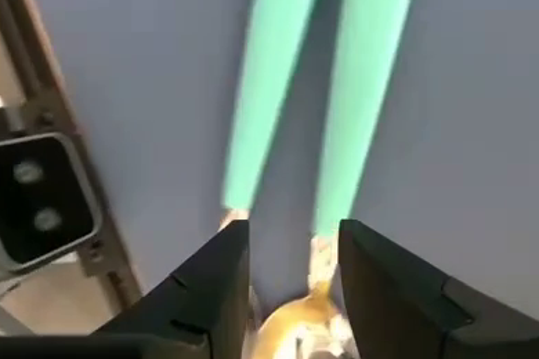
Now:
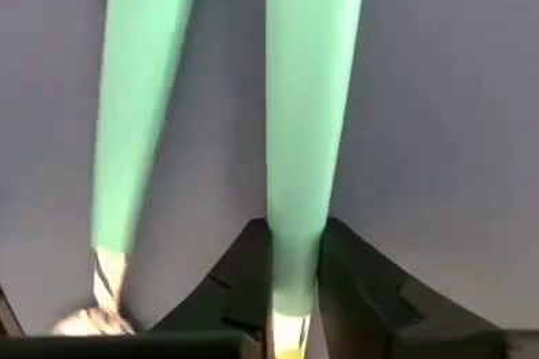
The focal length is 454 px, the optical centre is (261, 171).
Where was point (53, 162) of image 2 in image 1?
[186, 146]
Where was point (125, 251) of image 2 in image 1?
[249, 208]
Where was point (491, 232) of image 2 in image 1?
[534, 175]
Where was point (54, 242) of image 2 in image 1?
[180, 212]
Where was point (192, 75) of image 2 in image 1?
[304, 71]
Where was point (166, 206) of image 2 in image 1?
[278, 174]
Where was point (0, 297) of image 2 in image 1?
[127, 265]
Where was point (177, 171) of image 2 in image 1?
[288, 146]
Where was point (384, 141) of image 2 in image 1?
[450, 111]
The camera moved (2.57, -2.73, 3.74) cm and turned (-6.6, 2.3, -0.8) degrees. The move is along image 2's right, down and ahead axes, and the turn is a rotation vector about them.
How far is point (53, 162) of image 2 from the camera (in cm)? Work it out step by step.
Same point in image 1: (186, 146)
Lens distortion: small
With the camera's turn undone = (186, 146) rotated by (6.6, -2.3, 0.8) degrees = (167, 91)
Parallax in x = 167 - 53 = 114 px
Pixels from centre = 167 - 261 = -94 px
Depth = (focal length · move right - pixels from centre · move ahead) / parallax = (454 · 2.57 - (-94) · 3.74) / 114 = (1166.78 - (-351.56)) / 114 = 1518.34 / 114 = 13.3 cm
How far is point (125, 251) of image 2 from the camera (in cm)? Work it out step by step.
Same point in image 1: (249, 208)
Lens distortion: small
With the camera's turn undone = (249, 208) rotated by (6.6, -2.3, 0.8) degrees = (231, 155)
Parallax in x = 231 - 125 = 106 px
Pixels from centre = 231 - 261 = -30 px
Depth = (focal length · move right - pixels from centre · move ahead) / parallax = (454 · 2.57 - (-30) · 3.74) / 106 = (1166.78 - (-112.2)) / 106 = 1278.98 / 106 = 12.1 cm
